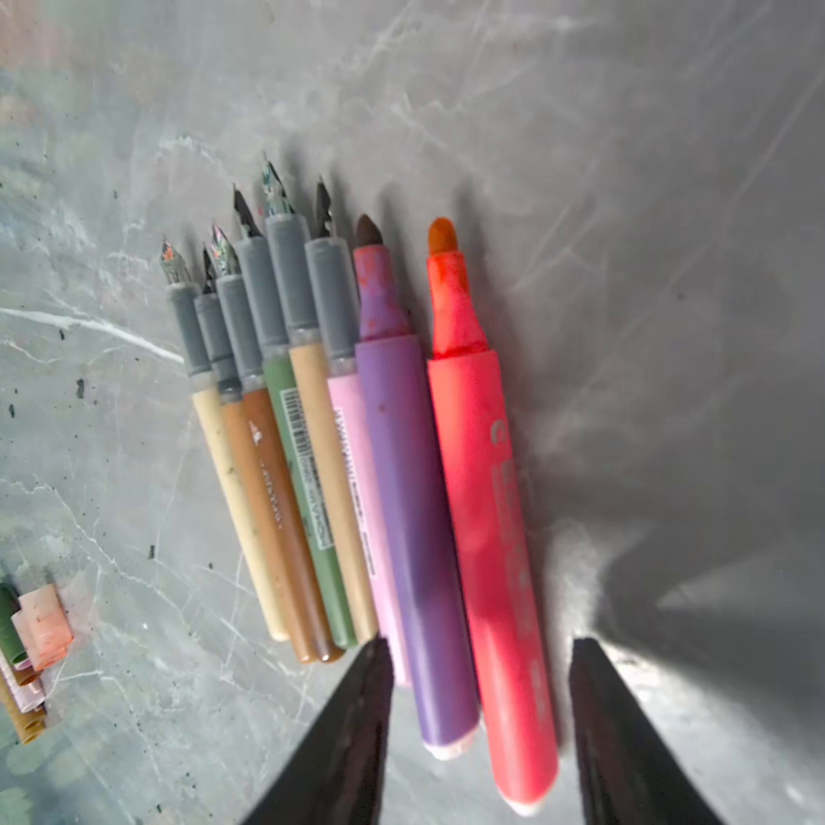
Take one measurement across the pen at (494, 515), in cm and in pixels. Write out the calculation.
True size ≈ 1.5 cm
Edge pixels: (453, 522), (520, 511)
Size in pixels = √((520 - 453)² + (522 - 511)²) = 68 px
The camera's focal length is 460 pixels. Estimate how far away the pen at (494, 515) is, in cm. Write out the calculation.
Depth = focal length × true size / size in pixels = 460 × 1.5 / 68 = 10.1 cm
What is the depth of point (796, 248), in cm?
7.5
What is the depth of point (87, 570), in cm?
25.0
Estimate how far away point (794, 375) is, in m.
0.08
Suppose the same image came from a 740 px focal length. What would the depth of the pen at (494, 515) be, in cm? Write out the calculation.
Depth = focal length × true size / size in pixels = 740 × 1.5 / 68 = 16.3 cm
